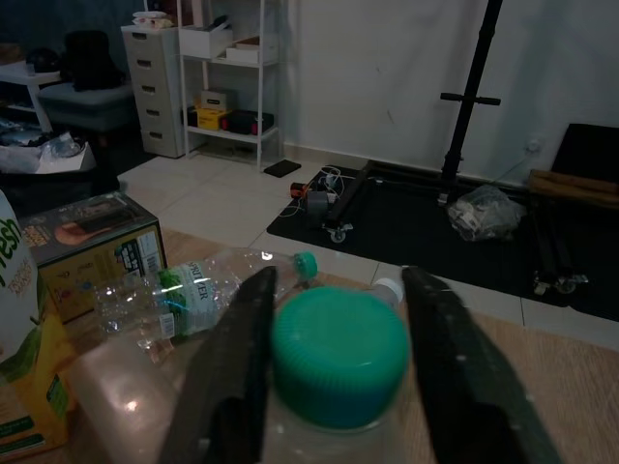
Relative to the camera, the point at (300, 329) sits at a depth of 8.5 cm.
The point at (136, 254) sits 38.6 cm from the camera.
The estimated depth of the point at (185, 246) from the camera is 48.3 cm.
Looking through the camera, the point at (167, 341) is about 31.8 cm away.
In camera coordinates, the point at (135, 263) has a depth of 38.9 cm.
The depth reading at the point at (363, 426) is 8.4 cm.
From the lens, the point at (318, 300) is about 9.4 cm away.
